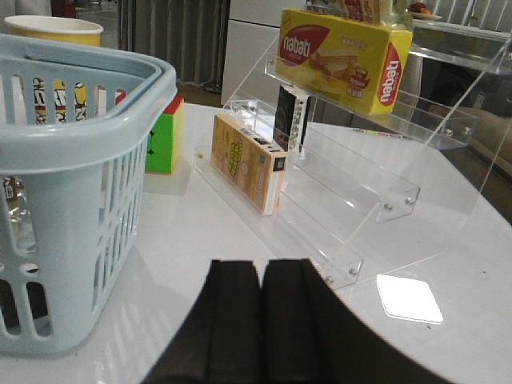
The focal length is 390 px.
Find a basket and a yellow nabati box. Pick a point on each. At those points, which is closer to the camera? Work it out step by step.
Basket: pixel (72, 175), depth: about 20.5 cm
Yellow nabati box: pixel (346, 60), depth: about 46.3 cm
Comparison: 20.5 < 46.3
Closer to the camera: basket
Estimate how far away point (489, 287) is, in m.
0.44
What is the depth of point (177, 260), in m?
0.41
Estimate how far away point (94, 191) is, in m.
0.23
